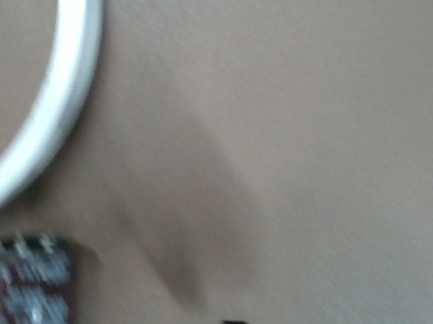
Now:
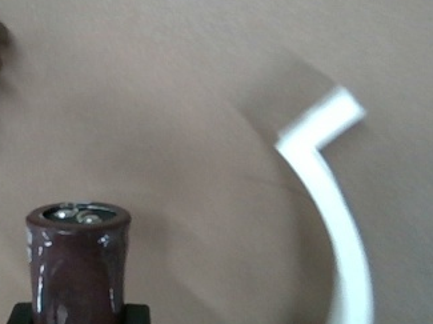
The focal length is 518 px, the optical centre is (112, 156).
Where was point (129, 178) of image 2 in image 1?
out of view
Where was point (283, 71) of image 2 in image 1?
out of view
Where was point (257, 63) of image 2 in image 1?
out of view
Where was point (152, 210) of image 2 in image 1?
out of view
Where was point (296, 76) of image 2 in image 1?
out of view
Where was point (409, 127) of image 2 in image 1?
out of view
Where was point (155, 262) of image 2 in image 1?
out of view
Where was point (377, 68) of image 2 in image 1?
out of view
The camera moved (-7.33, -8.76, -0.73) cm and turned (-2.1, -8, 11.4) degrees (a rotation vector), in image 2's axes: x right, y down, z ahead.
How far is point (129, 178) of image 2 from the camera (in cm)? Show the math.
Match in image 1: out of view, so can't triangulate
Depth by eye ≈ 19.2 cm
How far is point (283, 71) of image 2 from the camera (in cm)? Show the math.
Match in image 1: out of view, so can't triangulate
Depth by eye ≈ 17.1 cm
